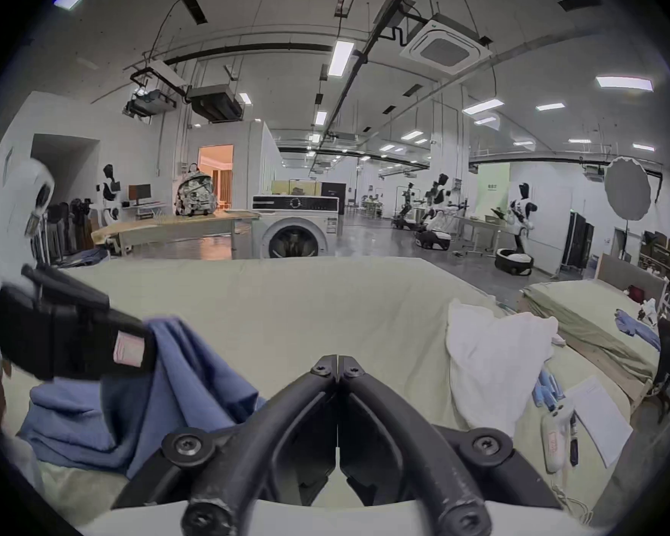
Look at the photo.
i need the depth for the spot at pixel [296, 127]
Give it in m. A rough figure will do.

6.8

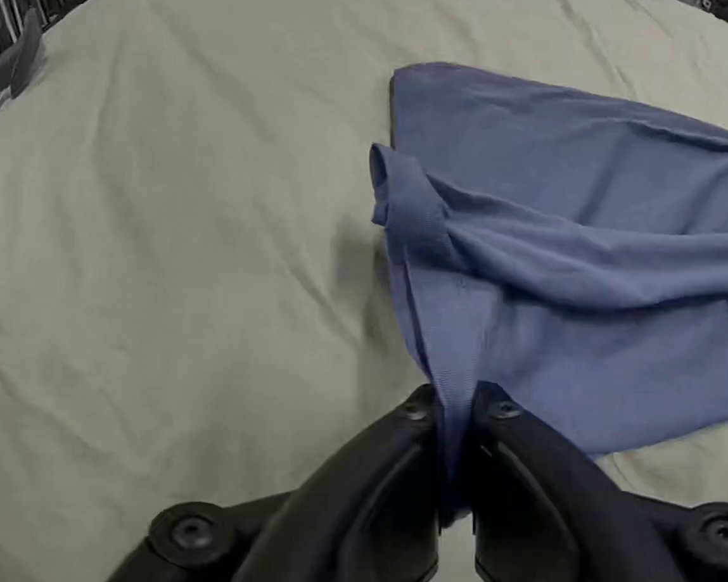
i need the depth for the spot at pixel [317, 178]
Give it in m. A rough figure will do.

0.2

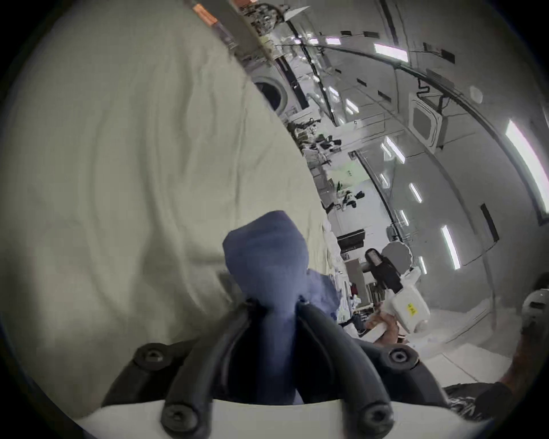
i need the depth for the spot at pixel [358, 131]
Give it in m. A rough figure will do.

5.8

